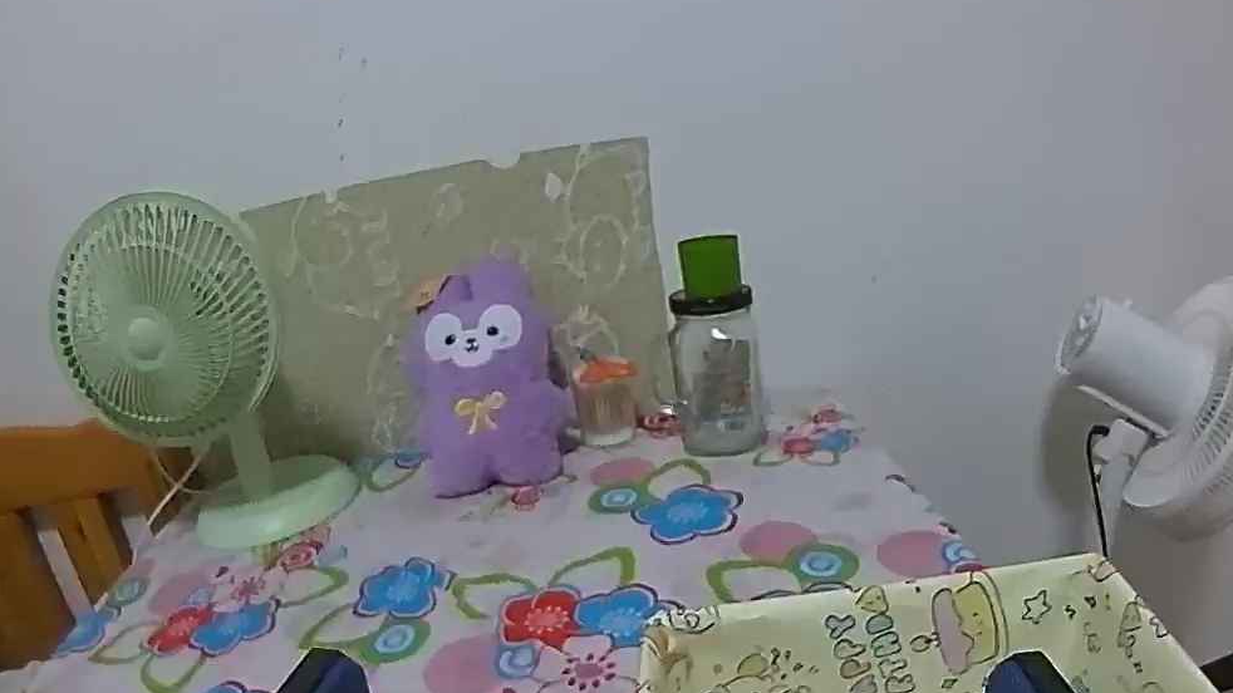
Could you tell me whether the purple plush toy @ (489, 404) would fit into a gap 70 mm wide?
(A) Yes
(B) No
(B)
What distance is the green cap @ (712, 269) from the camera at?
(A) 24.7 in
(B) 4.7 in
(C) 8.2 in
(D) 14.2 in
(A)
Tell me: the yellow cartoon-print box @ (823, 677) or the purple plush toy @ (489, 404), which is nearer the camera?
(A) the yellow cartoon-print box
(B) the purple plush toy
(A)
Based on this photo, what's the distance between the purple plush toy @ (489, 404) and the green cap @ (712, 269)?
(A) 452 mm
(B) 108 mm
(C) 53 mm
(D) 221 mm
(D)
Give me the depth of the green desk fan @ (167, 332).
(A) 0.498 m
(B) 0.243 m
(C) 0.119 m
(A)
